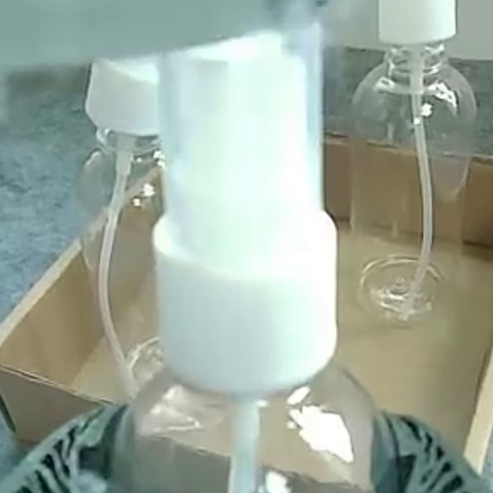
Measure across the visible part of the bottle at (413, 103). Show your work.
Actual size ~ 3.9 cm
Edge pixels: (352, 101), (475, 106)
Apparent size = sqrt((475 - 352)**2 + (106 - 101)**2) = 123 px
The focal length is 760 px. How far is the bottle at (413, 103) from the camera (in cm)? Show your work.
Distance = focal length * actual size / apparent size = 760 * 3.9 / 123 = 24.1 cm
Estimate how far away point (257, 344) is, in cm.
9.5
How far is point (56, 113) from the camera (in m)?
0.43
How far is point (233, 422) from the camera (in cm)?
10.0
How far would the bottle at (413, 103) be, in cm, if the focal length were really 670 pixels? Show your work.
Distance = focal length * actual size / apparent size = 670 * 3.9 / 123 = 21.2 cm
